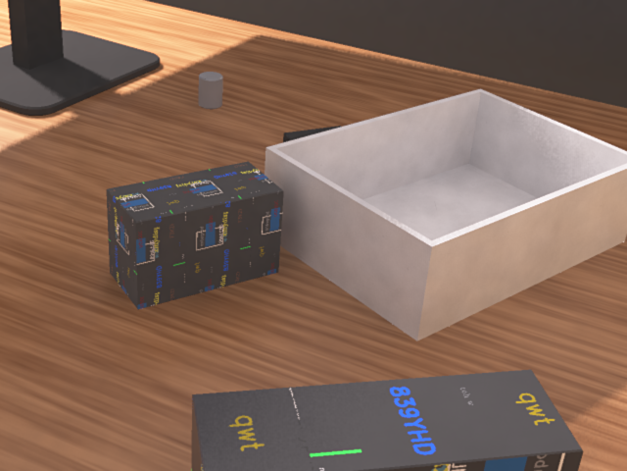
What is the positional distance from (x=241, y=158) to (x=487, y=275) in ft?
1.034

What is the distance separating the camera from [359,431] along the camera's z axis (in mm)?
485

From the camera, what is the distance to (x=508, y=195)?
88.8 centimetres

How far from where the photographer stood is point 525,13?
1274 millimetres

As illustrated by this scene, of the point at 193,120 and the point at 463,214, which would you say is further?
the point at 193,120

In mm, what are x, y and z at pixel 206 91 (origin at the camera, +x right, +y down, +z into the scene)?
(-116, -155, 1014)

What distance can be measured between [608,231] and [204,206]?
0.354m

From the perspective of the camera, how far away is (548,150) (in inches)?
34.00

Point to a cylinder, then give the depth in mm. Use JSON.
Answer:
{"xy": [211, 89], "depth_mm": 1013}

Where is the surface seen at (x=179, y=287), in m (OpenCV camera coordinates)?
(-0.099, 0.038, 0.699)

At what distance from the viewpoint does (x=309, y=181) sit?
0.728 metres

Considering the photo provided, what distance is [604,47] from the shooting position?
1.247m

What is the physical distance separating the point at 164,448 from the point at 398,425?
0.513 feet

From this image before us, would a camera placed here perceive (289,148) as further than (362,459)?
Yes

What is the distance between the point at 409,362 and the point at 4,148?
472 mm

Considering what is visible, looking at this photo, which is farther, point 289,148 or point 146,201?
point 289,148

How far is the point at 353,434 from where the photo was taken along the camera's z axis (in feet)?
1.582

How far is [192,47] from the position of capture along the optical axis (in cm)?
119.5
